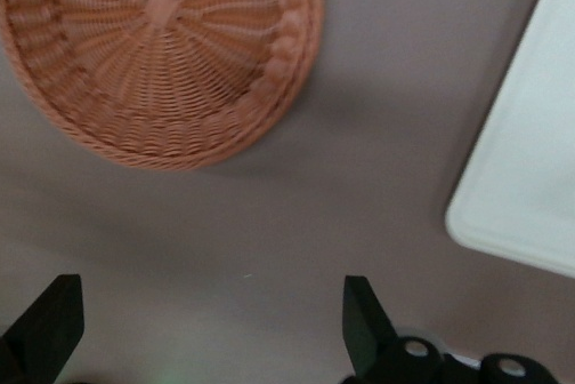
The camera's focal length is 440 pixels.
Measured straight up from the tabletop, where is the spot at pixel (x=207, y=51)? 0.015m
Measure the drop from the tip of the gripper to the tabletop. 0.289m
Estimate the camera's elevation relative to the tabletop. 0.423m
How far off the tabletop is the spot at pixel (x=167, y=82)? 0.015m
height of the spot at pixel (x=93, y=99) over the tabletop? 0.022m
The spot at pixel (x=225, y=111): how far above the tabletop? 0.018m
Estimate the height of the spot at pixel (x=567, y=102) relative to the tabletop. 0.000m
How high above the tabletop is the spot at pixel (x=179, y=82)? 0.015m
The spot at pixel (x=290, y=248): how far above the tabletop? 0.000m
